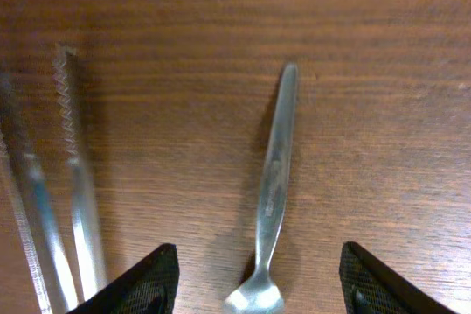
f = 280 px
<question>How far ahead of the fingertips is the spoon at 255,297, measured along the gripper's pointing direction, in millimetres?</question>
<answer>23 millimetres</answer>
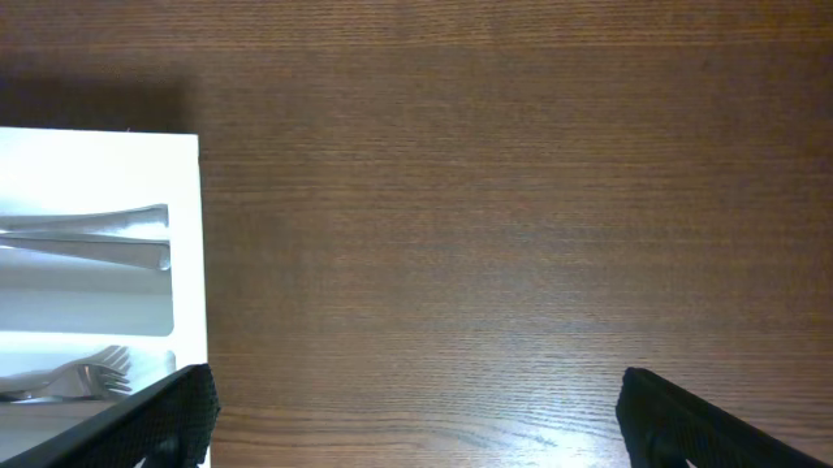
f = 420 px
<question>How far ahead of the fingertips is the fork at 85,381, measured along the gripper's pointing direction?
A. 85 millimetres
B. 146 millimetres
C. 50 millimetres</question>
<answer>B.</answer>
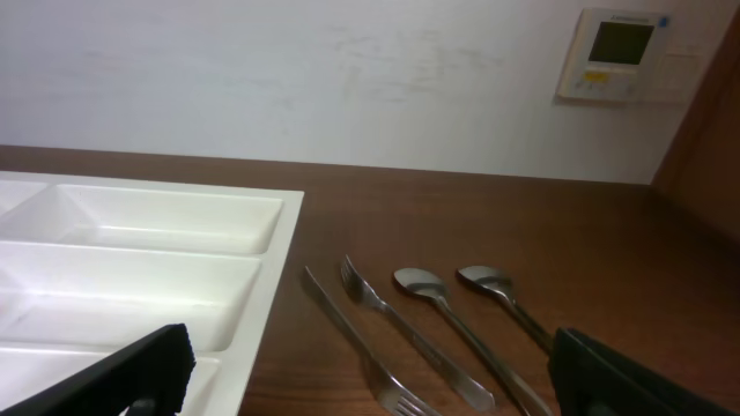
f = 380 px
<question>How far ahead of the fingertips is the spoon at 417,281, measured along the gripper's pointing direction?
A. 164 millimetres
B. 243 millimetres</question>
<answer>B.</answer>
